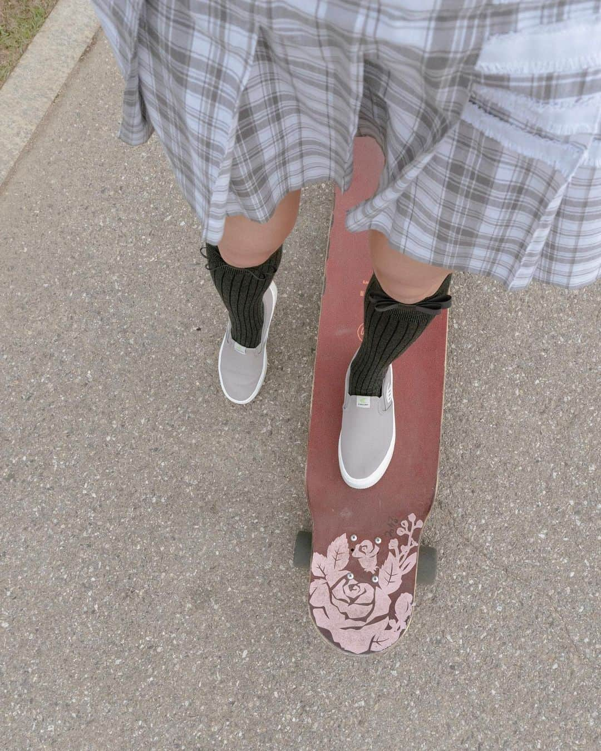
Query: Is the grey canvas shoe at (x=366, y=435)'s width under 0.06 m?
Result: No
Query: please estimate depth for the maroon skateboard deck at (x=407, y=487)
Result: 1.3 m
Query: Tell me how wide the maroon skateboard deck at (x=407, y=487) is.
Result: 0.2 m
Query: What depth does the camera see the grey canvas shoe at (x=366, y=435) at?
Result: 1.3 m
